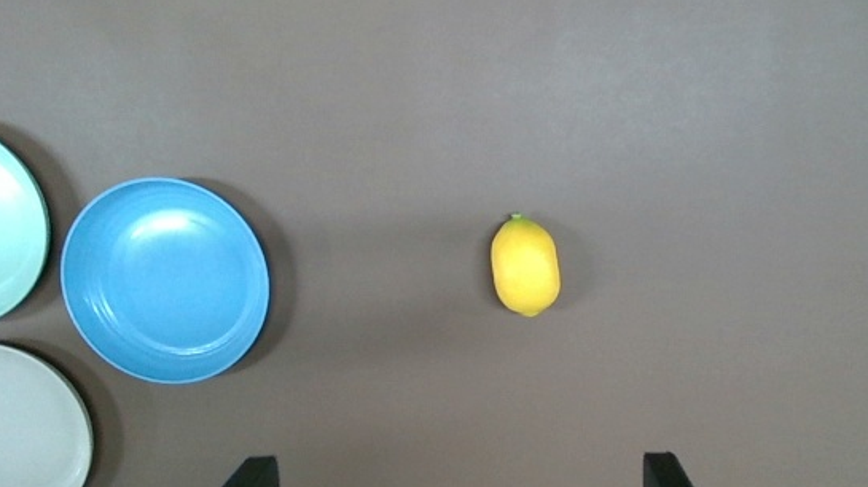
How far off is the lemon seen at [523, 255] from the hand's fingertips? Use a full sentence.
Distance from the claw tips to the lemon seen at [523, 255] is estimated at 36.6 cm.
